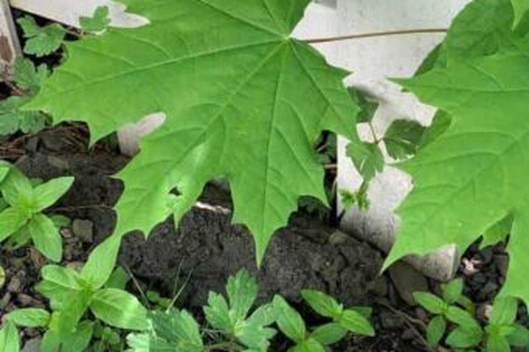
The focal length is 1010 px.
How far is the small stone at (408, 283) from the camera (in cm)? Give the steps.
Edges: (389, 268), (416, 302)
True size ~ 2.7 cm
Apparent size = sqrt((416 - 389)**2 + (302 - 268)**2) = 43 px
Distance = focal length * true size / apparent size = 1010 * 2.7 / 43 = 63.4 cm
